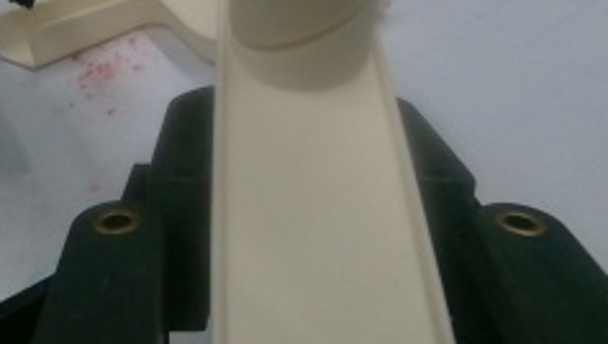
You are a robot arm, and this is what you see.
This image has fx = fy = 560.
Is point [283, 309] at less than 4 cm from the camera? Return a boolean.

False

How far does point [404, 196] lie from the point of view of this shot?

Approximately 8.1 cm.

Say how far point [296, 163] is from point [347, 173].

Approximately 0.8 cm.

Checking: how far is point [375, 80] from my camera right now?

Approximately 9.3 cm.

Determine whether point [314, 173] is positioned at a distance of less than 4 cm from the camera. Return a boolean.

False

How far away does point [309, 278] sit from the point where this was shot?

Approximately 7.4 cm.

